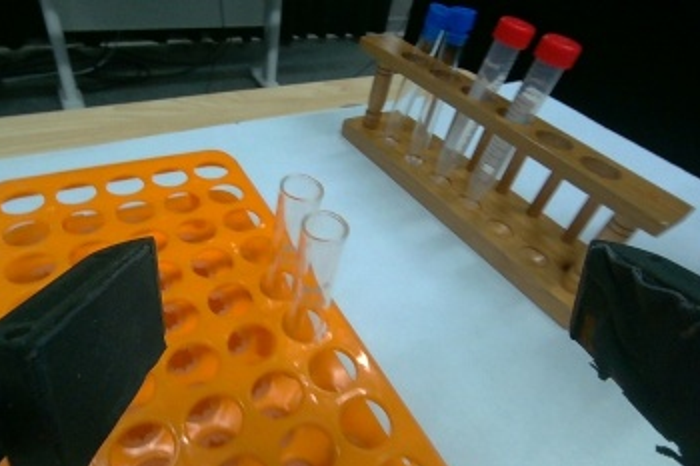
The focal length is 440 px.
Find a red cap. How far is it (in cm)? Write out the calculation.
Position in the image: (557, 51)
Edges: (540, 43), (577, 58)
Size in the image = sqrt((577 - 540)**2 + (58 - 43)**2) = 40 px
True size ~ 2.1 cm
Distance = focal length * true size / size in the image = 440 * 2.1 / 40 = 23.1 cm
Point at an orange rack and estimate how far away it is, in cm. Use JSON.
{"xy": [263, 405], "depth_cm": 15.1}
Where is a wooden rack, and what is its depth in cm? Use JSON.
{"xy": [533, 249], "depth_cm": 28.8}
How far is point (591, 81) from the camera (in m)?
0.914
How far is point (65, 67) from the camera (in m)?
1.410
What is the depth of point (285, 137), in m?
0.372
